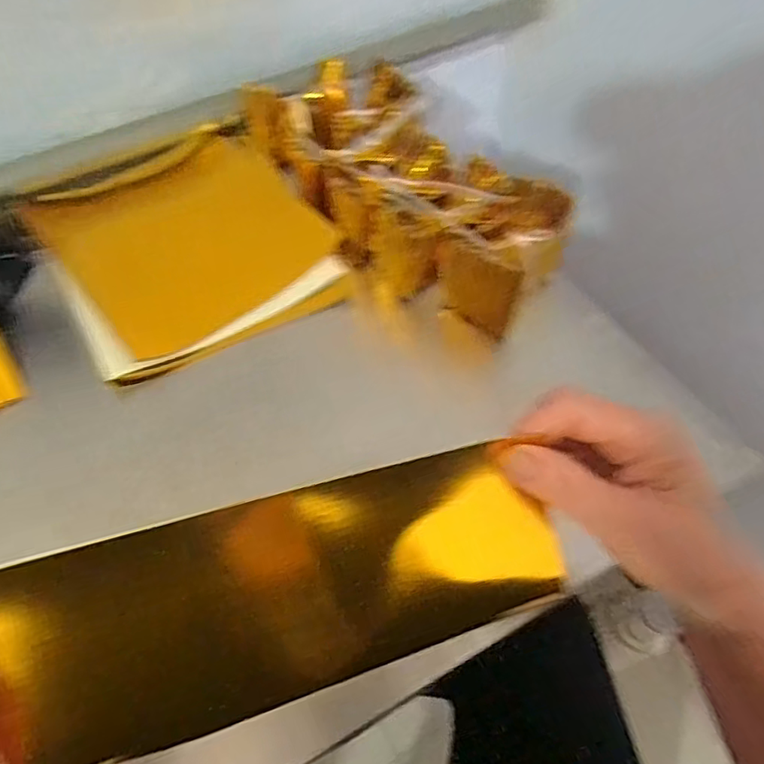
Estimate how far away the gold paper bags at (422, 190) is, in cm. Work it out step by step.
Opposite edges: (245, 90), (525, 295)
Real size ≈ 32.7 cm
Apparent size = sqrt((525 - 245)^2 + (295 - 90)^2) = 347 px
Focal length ≈ 600 px
Distance from the camera = focal length * real size / apparent size = 600 * 32.7 / 347 = 56.5 cm
